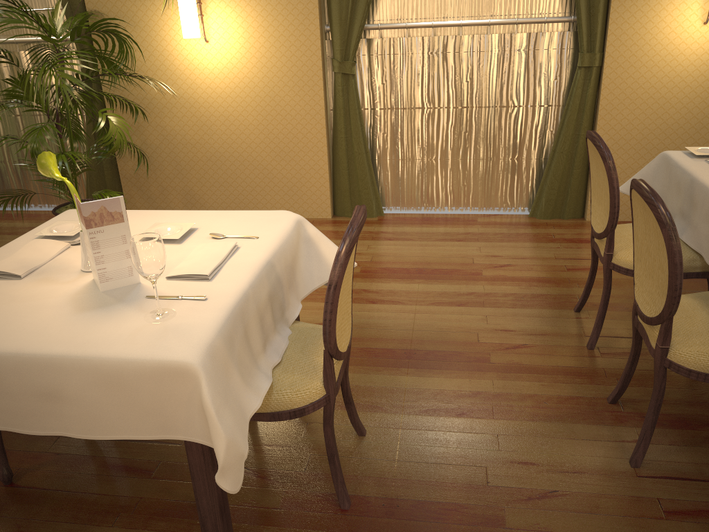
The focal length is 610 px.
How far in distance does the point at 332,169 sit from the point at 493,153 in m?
1.18

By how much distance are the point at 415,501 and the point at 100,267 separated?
123 cm

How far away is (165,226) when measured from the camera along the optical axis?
227cm

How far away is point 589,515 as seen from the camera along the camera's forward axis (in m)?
1.93

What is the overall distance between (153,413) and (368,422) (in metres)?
1.06

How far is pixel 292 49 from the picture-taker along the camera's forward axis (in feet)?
13.7

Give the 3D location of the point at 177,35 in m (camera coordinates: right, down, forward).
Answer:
(-1.23, -1.60, 4.26)

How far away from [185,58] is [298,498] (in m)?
3.34

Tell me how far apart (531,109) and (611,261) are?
194cm

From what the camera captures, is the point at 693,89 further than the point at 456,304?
Yes

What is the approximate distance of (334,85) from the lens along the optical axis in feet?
14.0

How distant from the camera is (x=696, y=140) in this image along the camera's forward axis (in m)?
4.03

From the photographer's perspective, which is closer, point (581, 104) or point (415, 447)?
point (415, 447)

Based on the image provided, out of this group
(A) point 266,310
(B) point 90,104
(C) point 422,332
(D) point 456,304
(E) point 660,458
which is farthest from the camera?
(B) point 90,104

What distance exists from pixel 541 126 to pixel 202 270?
3174 millimetres

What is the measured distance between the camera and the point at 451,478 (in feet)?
6.89

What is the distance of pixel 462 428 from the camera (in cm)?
234

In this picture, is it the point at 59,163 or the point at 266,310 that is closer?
the point at 266,310

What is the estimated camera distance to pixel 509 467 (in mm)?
2139

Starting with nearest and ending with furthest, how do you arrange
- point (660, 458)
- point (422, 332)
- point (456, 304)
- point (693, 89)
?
point (660, 458) → point (422, 332) → point (456, 304) → point (693, 89)

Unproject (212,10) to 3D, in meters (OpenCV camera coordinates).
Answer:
(-0.96, -1.73, 4.16)

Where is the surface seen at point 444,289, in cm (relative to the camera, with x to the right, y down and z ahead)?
(51, 13, 344)

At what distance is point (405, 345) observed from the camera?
2.91 meters
